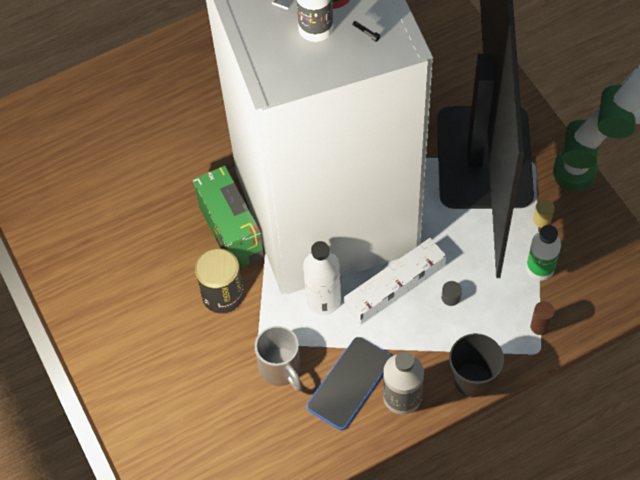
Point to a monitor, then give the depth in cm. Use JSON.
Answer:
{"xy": [502, 128], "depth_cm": 203.2}

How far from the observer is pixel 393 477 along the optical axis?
9.071 ft

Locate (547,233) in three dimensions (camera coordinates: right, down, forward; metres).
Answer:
(0.380, -0.011, 2.176)

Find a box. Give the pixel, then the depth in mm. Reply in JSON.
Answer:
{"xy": [395, 281], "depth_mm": 2240}

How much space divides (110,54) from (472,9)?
0.717m

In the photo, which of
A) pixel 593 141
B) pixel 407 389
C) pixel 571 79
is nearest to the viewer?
pixel 407 389

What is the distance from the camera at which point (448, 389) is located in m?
2.184

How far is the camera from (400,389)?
2.074 meters

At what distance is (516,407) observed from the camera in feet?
9.288

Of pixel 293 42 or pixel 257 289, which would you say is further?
pixel 257 289

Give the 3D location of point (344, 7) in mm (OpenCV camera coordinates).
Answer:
(35, -333, 1865)

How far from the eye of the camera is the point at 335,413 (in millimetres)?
2162

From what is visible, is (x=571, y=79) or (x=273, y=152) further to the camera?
(x=571, y=79)

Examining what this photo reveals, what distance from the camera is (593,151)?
2258mm

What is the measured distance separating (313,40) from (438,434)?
28.24 inches

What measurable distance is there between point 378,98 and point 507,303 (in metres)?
0.564

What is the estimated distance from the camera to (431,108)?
2.459 metres

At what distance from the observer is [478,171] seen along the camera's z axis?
7.797 feet

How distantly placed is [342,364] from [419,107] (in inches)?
20.17
